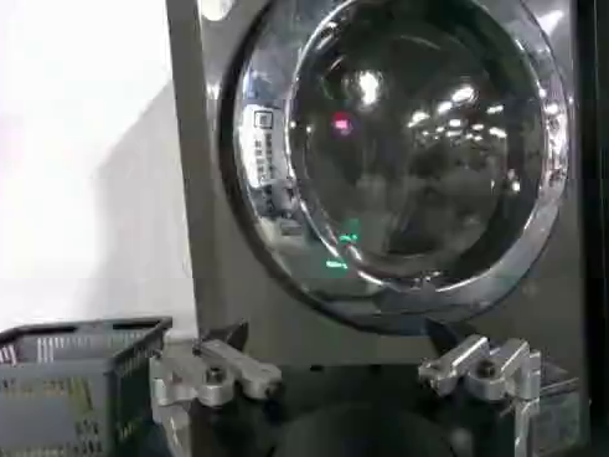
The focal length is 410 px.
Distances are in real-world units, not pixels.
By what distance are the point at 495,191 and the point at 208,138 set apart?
43.9 cm

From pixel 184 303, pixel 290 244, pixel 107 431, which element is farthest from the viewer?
pixel 184 303

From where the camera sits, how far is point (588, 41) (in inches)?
26.50

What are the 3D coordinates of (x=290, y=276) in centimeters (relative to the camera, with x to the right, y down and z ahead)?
(-1.8, 6.3, 54.4)

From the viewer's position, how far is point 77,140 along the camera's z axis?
1180 millimetres

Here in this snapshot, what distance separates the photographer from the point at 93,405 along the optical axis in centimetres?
75.6

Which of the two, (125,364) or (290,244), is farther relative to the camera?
(125,364)

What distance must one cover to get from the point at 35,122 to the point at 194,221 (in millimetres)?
888

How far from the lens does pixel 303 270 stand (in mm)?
544

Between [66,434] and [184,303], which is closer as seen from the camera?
[66,434]

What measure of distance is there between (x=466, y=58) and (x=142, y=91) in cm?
94.7

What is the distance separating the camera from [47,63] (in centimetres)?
116.9

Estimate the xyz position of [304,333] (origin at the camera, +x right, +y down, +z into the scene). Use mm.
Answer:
(0, 148, 579)

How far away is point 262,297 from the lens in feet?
1.87

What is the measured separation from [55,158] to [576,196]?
4.166ft

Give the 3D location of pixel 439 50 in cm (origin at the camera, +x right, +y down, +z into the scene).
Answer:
(21.0, -27.5, 62.6)

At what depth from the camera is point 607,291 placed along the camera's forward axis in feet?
2.25

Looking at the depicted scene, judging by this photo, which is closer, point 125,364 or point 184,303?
point 125,364

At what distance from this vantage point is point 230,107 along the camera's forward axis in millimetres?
545

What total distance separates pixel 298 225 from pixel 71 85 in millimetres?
989

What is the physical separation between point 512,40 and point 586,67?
0.642 ft

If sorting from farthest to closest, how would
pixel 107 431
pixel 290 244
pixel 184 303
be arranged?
pixel 184 303
pixel 107 431
pixel 290 244

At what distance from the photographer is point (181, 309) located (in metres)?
1.22
